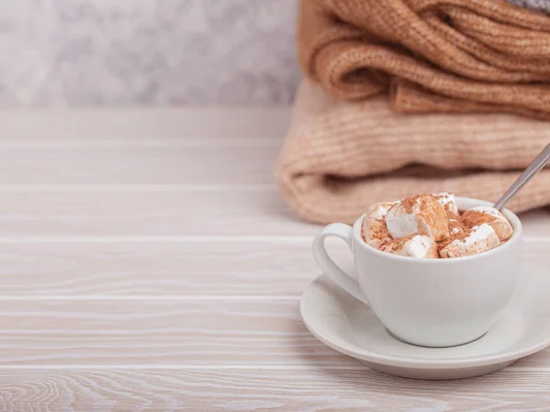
What's the distance between the metal spoon at column 536, row 166 and the cup handle at column 331, row 264? Answer: approx 13.0 cm
Work out how far the marshmallow at column 417, row 218 is from the white ceramic cup at column 428, row 284. Answer: approx 3.7 cm
From the camera's point of view, is pixel column 317, row 188 or the marshmallow at column 417, row 218 farther away? Answer: Pixel column 317, row 188, by depth.
Can you measure the white saucer at column 439, row 363 to pixel column 317, row 188? Answer: They're about 28.2 cm apart.
